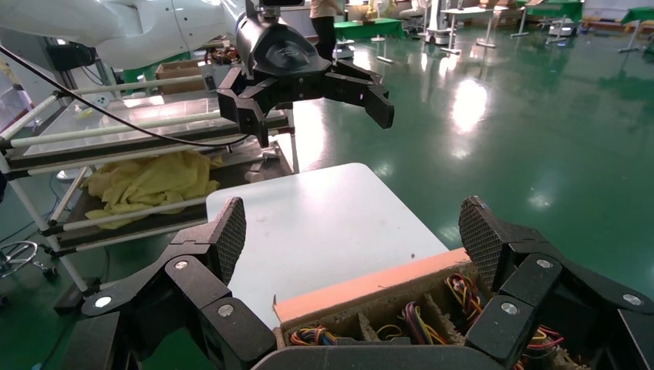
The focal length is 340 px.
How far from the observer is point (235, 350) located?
71mm

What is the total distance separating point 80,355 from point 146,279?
0.086ft

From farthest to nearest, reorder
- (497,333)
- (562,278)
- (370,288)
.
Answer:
(370,288) → (562,278) → (497,333)

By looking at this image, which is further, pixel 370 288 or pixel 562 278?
pixel 370 288

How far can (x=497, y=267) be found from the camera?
114mm

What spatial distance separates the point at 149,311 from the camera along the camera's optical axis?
3.53 inches

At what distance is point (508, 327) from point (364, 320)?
0.353 meters

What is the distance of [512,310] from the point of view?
79mm

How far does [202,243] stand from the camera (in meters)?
0.112

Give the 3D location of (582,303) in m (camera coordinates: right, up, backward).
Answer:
(0.069, -0.031, -0.090)

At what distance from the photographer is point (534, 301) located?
82mm

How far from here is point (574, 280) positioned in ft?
0.310

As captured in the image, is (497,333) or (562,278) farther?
(562,278)

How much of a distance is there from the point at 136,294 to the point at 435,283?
41.1 cm

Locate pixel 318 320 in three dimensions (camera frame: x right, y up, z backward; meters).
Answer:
(-0.012, -0.157, -0.400)

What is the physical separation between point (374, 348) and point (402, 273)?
16.15 inches

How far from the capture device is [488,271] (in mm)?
120

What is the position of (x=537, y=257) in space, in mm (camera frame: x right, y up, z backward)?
(62, -21, -100)

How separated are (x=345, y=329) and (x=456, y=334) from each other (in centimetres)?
12.9

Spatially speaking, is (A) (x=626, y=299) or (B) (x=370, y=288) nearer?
(A) (x=626, y=299)

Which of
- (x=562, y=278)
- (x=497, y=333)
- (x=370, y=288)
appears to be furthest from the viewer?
(x=370, y=288)

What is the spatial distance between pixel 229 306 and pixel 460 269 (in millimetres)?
429

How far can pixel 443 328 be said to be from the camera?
401 millimetres
